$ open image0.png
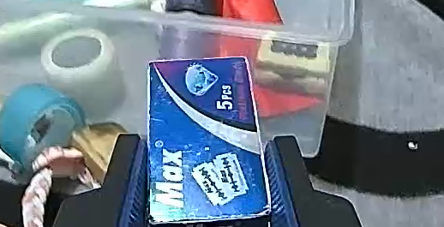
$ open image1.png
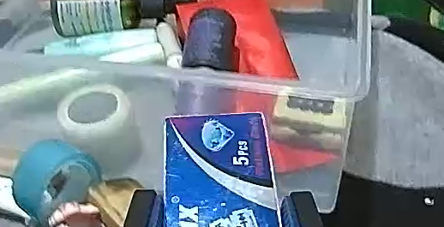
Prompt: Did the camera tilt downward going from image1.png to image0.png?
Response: yes

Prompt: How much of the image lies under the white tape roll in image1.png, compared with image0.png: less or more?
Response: less

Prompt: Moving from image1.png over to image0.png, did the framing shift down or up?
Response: down

